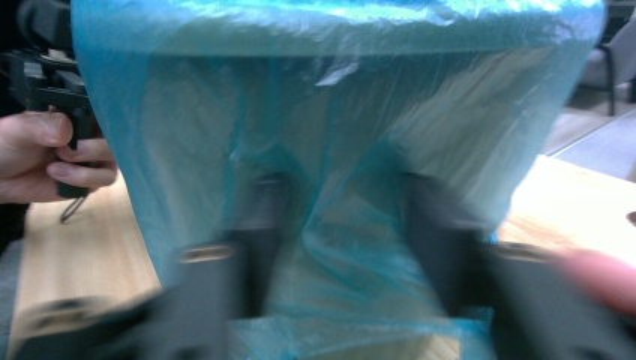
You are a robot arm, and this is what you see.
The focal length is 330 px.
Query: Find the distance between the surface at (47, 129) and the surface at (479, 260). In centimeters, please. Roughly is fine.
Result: around 27 centimetres
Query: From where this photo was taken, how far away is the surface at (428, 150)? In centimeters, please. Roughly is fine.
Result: around 9 centimetres
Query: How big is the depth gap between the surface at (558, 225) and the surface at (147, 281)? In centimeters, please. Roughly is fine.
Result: around 5 centimetres
